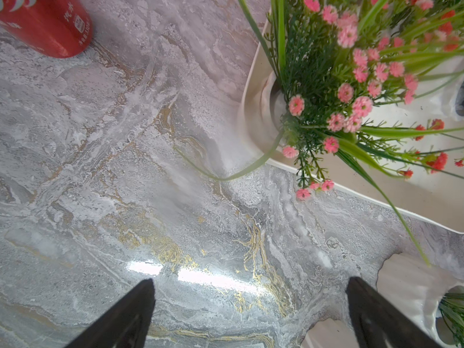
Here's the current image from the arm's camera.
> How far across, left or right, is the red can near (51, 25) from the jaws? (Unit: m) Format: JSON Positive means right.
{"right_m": -0.169}
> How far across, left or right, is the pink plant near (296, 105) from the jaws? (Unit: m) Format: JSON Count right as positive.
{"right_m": 0.027}
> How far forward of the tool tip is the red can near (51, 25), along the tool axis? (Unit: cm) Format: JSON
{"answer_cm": 14.1}
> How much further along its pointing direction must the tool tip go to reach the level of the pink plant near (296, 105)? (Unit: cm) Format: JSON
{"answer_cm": 6.5}
